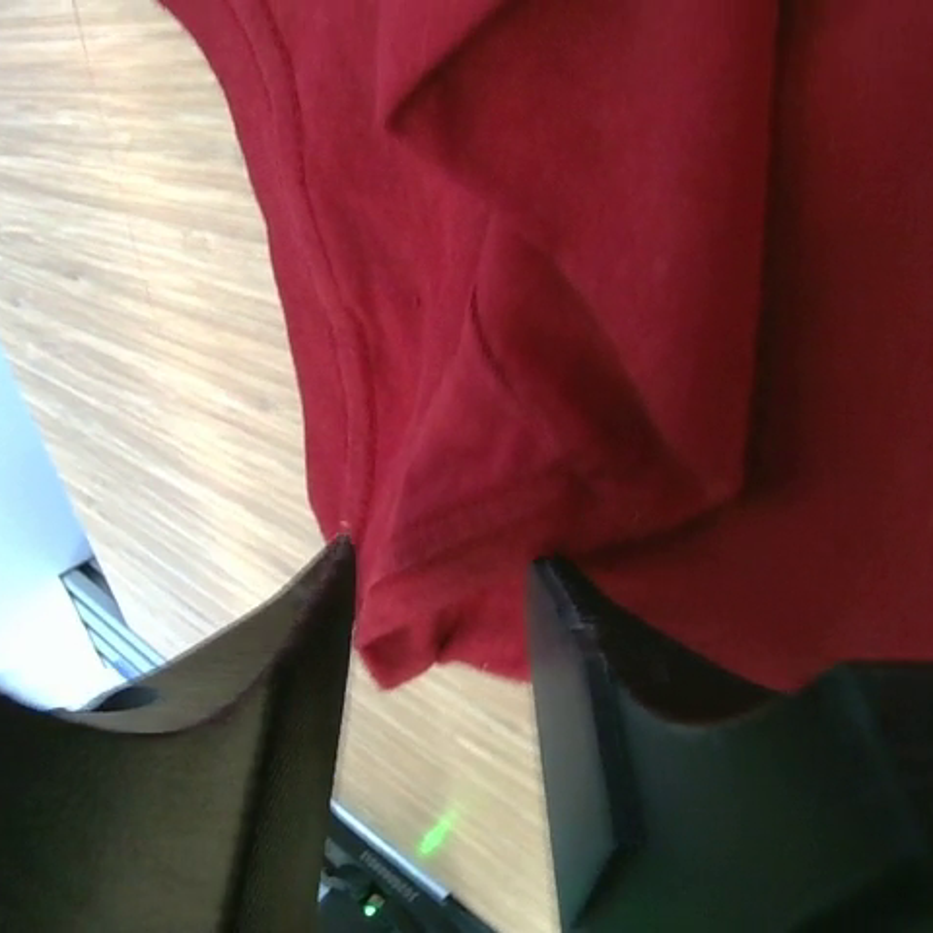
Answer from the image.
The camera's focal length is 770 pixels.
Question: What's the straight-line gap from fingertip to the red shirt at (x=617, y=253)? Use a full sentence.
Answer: The red shirt at (x=617, y=253) is located 75 mm from the end effector's fingertips.

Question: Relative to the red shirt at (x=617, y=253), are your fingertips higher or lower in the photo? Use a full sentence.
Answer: In the photo, the fingertips appear lower than the red shirt at (x=617, y=253).

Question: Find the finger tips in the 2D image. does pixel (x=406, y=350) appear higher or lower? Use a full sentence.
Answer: Pixel (x=406, y=350) is higher in the 2D image.

